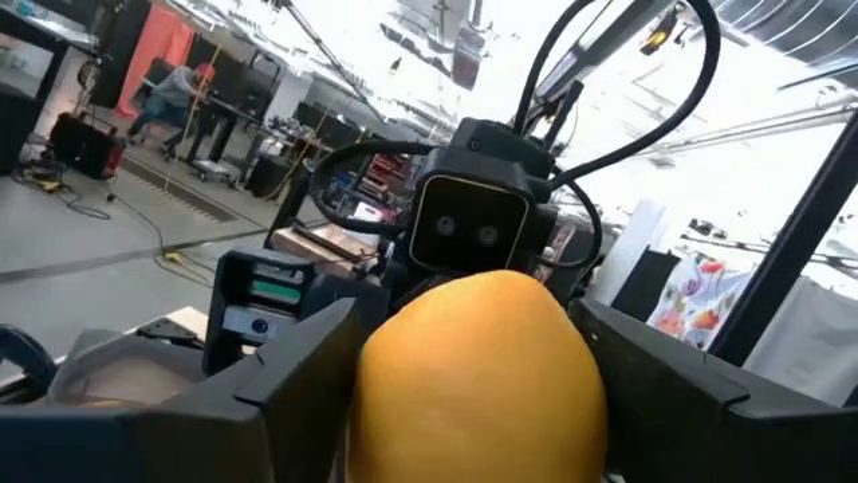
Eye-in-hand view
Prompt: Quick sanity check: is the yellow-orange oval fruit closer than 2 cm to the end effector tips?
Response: nope

